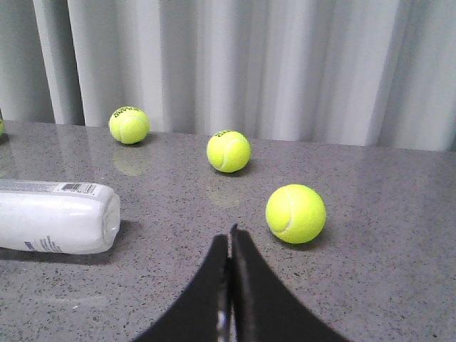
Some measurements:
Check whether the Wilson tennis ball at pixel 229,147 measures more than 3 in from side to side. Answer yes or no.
no
